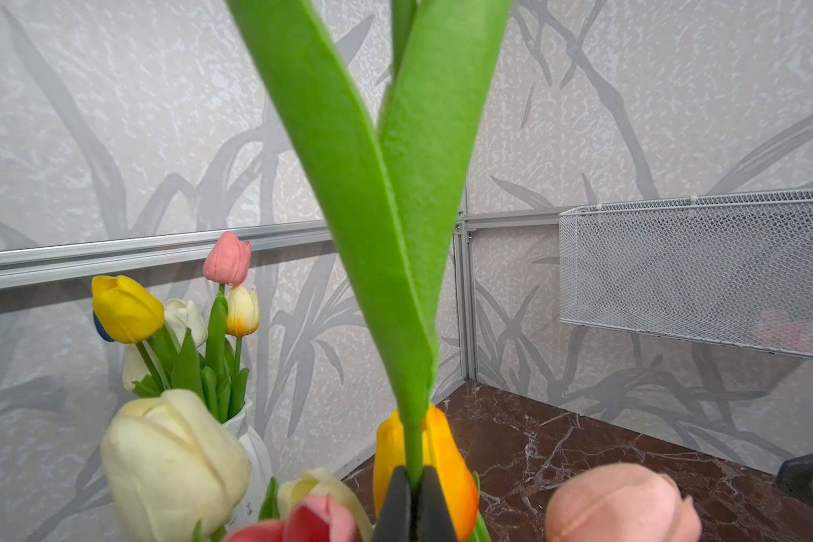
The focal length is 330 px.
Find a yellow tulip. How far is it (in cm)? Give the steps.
Position in the image: (128, 310)
Edge pixels: (127, 277), (128, 343)
Span in the image = sqrt((128 - 127)^2 + (343 - 277)^2) = 66 px
Real span: about 4.1 cm
Depth = focal length * real span / span in the image = 330 * 4.1 / 66 = 20.5 cm
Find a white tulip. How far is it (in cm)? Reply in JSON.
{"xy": [180, 312], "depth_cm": 27.9}
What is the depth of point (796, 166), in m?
0.449
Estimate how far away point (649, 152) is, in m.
0.550
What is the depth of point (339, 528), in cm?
7.2
